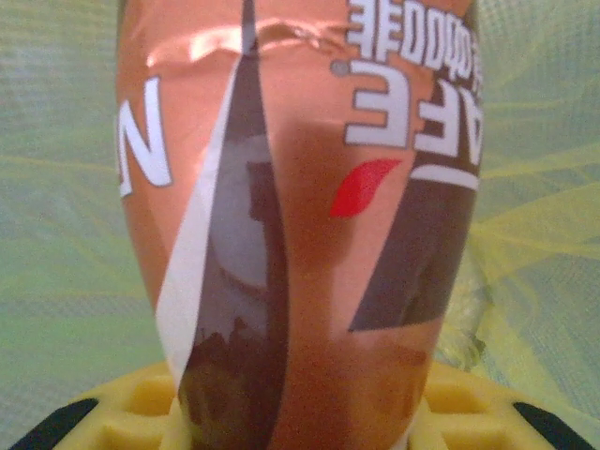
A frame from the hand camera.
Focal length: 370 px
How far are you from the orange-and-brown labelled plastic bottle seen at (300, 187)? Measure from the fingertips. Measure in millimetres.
63 mm
